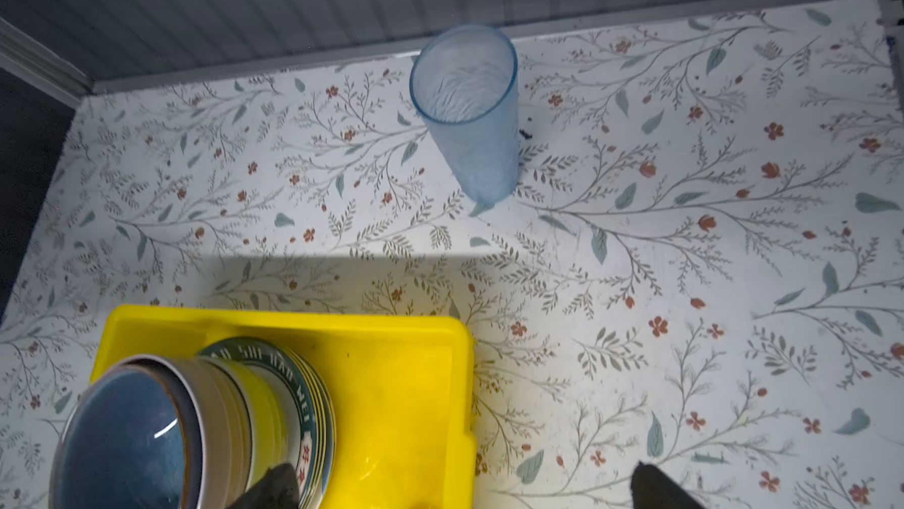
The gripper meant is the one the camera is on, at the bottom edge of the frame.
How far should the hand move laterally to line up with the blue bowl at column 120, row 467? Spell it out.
Left: twenty-eight centimetres
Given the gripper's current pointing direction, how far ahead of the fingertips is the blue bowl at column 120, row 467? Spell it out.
Twelve centimetres
